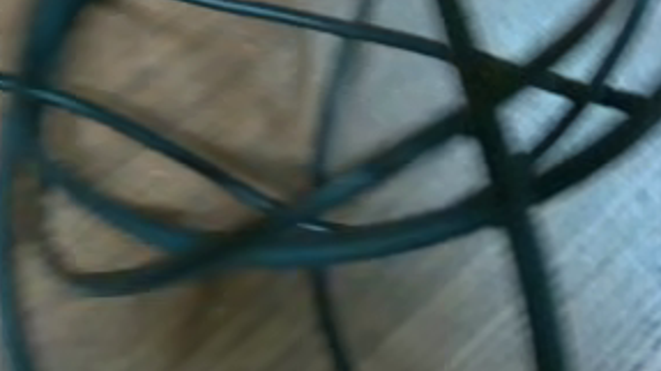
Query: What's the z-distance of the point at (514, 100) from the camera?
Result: Its depth is about 18.7 cm.
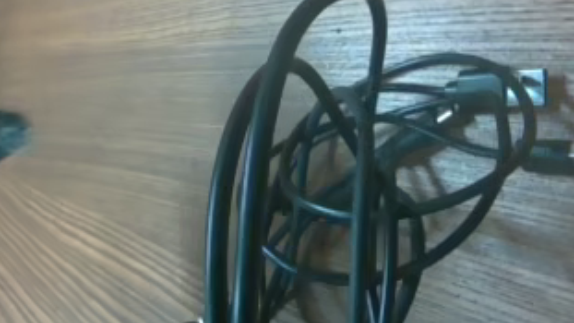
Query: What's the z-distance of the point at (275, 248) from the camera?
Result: Its depth is about 27.2 cm.
